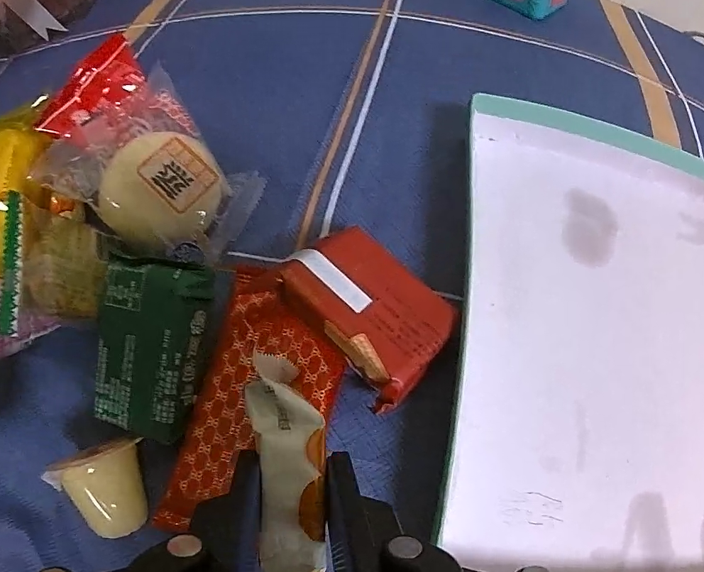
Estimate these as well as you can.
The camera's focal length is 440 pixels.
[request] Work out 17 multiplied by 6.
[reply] 17 multiplied by 6 is 102.
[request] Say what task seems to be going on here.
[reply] The gripper seems to be picking up a packaged snack, perhaps to put it in the white tray.
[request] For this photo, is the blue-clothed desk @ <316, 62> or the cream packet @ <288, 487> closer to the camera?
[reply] The cream packet.
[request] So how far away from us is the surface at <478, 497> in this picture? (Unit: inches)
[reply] 6.0 inches.
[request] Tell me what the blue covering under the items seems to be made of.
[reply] It seems to be made of woven fabric.
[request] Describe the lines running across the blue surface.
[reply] crossing white and tan stripes
